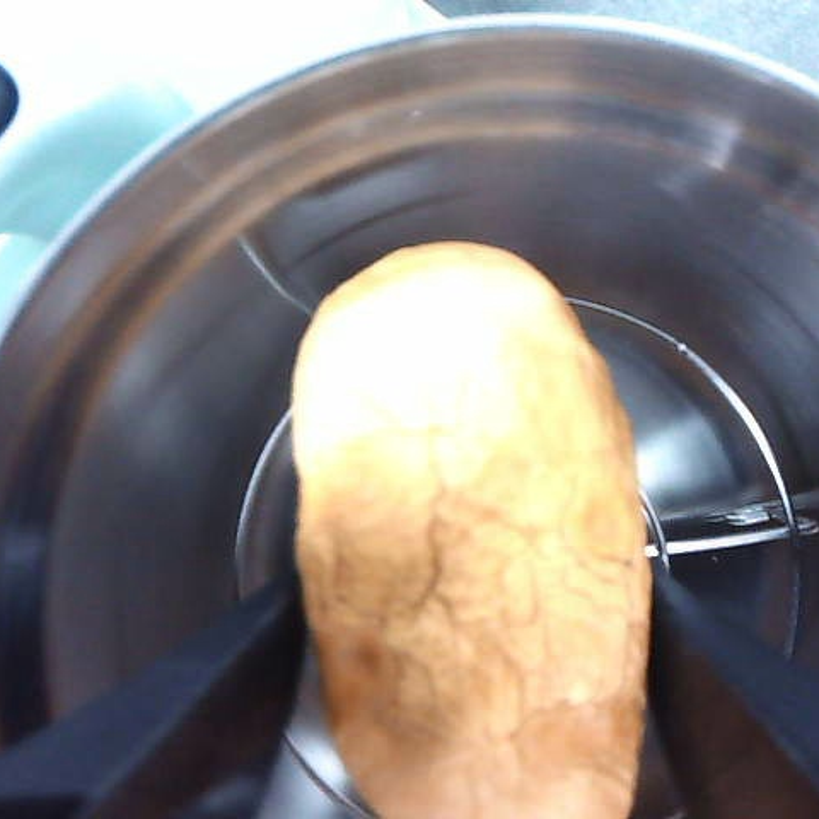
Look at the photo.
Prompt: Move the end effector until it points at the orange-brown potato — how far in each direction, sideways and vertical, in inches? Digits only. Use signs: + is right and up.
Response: (-0.1, 0.9)

